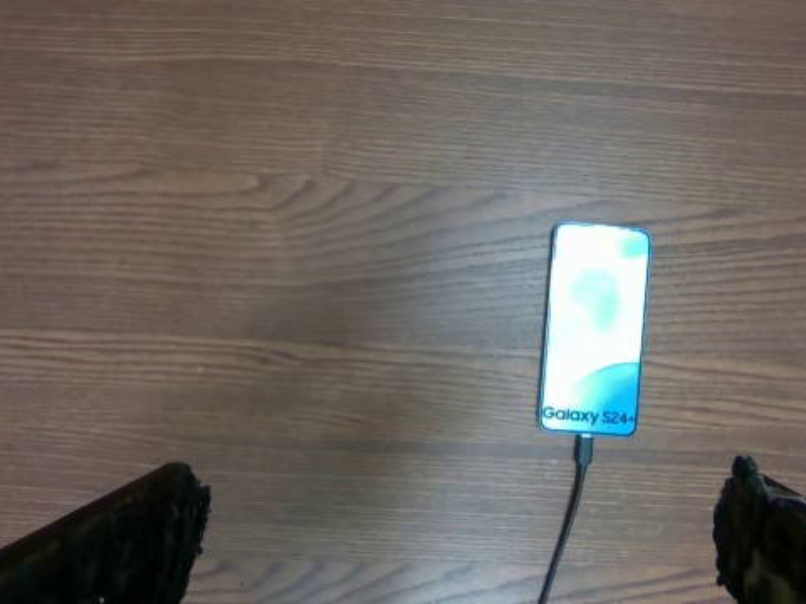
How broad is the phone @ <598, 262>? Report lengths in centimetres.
about 7.5 cm
